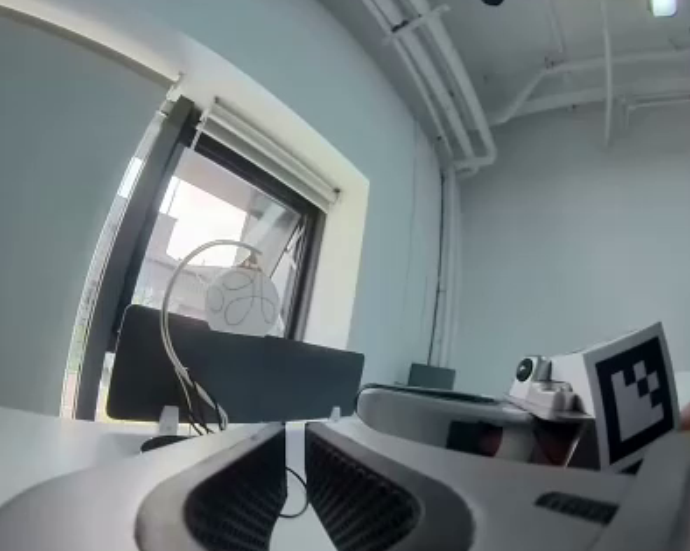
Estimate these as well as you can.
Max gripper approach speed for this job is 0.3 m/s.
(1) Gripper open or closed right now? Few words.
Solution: Slightly open
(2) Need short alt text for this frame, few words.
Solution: Gripper view of desk by a window
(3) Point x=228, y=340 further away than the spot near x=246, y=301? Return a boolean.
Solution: True
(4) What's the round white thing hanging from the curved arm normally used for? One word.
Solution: Lighting
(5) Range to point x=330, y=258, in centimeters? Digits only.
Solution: 117.9
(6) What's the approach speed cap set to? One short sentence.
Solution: The approach speed is capped at 0.3 m/s.
